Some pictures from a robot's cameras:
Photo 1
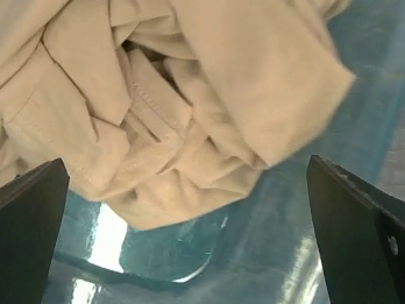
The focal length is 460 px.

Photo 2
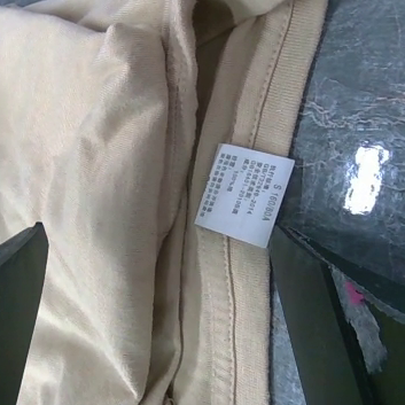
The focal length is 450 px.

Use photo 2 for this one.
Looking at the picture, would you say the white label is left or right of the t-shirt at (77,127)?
right

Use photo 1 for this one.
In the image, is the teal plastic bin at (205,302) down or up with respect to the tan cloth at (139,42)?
down

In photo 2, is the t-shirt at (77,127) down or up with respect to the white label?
up

